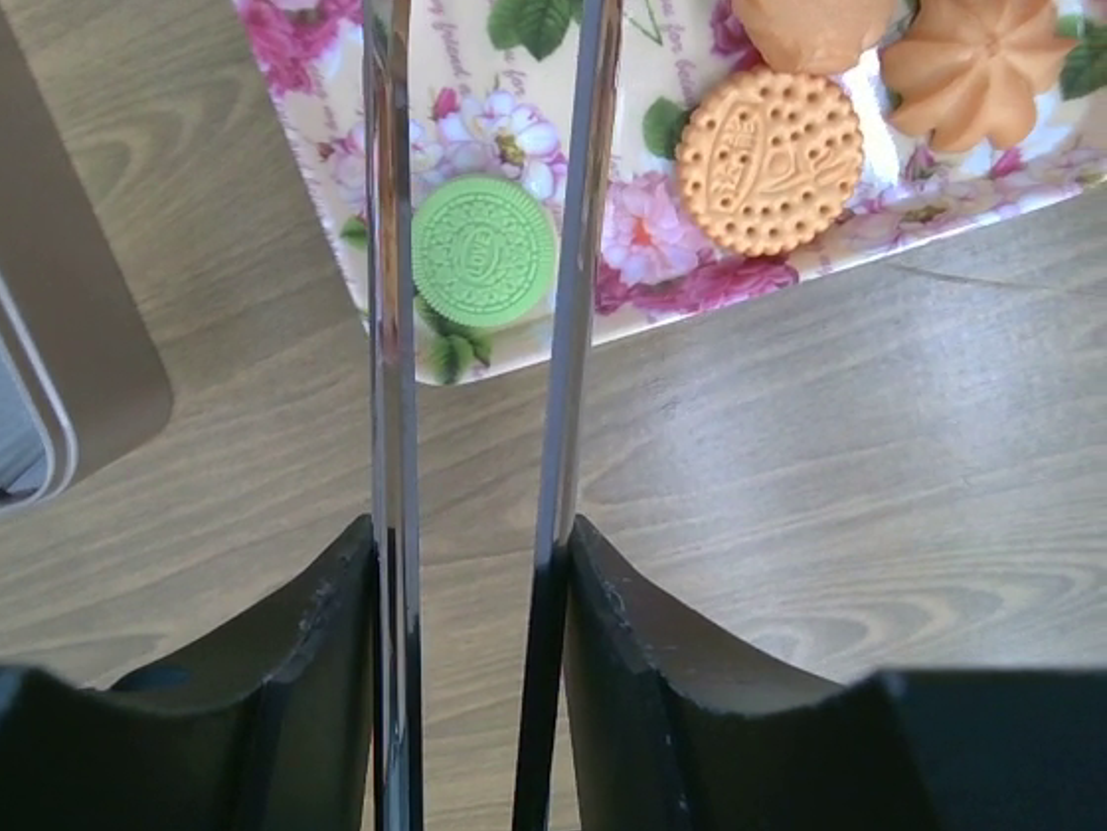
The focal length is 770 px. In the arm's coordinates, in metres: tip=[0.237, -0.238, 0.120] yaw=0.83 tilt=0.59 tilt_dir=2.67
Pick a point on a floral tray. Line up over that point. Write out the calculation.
Floral tray: pixel (495, 20)
Spot straight below the gripper: (534, 391)
Offset right in the image ≈ -0.011 m
Offset up in the image ≈ 0.107 m
Image right, in the arm's axes = (cos(yaw), sin(yaw)) = (cos(0.83), sin(0.83)) = (0.675, 0.738)
Image up, in the arm's axes = (-sin(yaw), cos(yaw)) = (-0.738, 0.675)
Move = offset right · image right + offset up · image up = -0.011 · (0.675, 0.738) + 0.107 · (-0.738, 0.675) = (-0.086, 0.064) m
Target = tip + move = (0.237, -0.238) + (-0.086, 0.064) = (0.151, -0.174) m
Length of the move = √((-0.086)² + 0.064²) = 0.107 m
Lined up to begin with (within 0.02 m)? 0.107 ≥ 0.02, so no
